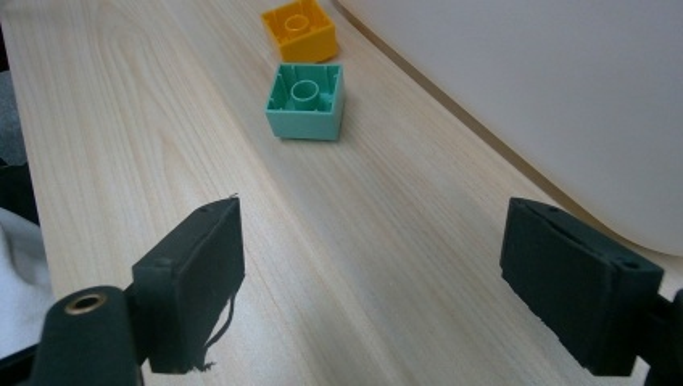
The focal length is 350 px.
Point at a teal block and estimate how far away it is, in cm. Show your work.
Pixel: (305, 106)
Endpoints: (303, 139), (305, 65)
Apparent span = √((305 − 303)² + (139 − 65)²) = 74 px
Real span ≈ 3.6 cm
Distance from the camera = focal length × real span / apparent span = 350 × 3.6 / 74 = 17.0 cm
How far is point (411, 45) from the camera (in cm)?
17.0
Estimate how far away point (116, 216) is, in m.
0.16
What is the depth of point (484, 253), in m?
0.14
